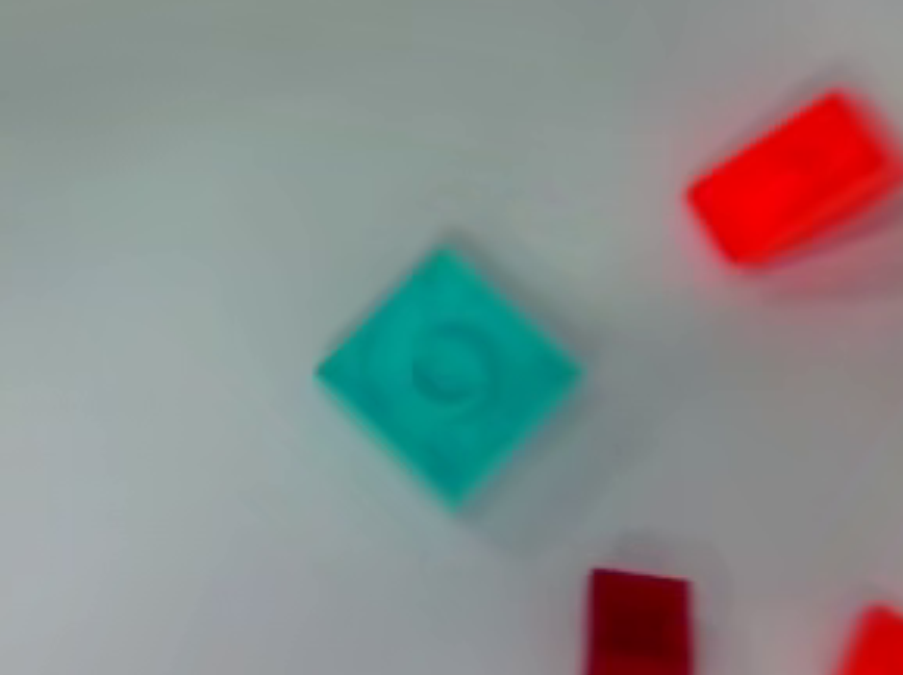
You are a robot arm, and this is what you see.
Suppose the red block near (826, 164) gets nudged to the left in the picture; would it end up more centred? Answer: yes
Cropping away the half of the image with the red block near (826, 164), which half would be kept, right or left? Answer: left
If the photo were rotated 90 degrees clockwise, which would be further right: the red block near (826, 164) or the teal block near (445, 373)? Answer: the red block
